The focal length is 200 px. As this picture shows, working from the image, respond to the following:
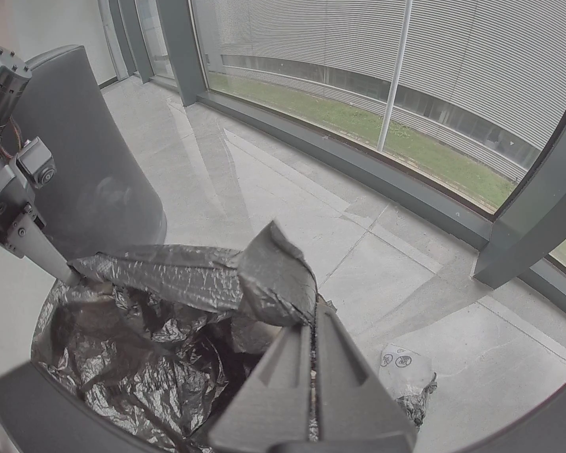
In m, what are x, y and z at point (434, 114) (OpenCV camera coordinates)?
(0.326, -0.238, 0.329)

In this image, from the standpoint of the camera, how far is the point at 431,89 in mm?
296

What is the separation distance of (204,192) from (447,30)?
0.69 metres

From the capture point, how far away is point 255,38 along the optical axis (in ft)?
1.73

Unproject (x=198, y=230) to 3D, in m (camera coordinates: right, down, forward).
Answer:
(-0.210, 0.014, 0.501)

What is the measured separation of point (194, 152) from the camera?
27.33 inches

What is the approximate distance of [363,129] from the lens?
0.50m

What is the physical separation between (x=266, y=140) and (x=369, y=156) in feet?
1.21

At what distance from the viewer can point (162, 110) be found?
100.4 cm

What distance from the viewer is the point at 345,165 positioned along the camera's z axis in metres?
0.54

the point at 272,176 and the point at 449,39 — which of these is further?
the point at 272,176

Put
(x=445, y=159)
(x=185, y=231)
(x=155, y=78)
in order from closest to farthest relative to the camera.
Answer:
(x=445, y=159) → (x=185, y=231) → (x=155, y=78)

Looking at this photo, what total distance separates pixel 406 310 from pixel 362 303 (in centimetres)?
8.8

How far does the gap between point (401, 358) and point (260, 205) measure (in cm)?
43.9

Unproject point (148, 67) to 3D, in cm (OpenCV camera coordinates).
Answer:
(-141.4, -151.2, 149.3)

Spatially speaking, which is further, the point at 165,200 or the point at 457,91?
the point at 165,200

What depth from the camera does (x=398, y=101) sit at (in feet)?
1.21

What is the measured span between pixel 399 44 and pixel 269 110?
546mm

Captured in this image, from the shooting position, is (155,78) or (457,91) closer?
(457,91)

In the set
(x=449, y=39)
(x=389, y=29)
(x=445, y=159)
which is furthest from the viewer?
(x=445, y=159)

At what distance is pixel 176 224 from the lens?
1.692ft

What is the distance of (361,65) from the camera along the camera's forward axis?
1.215ft

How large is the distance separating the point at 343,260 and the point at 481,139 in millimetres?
400
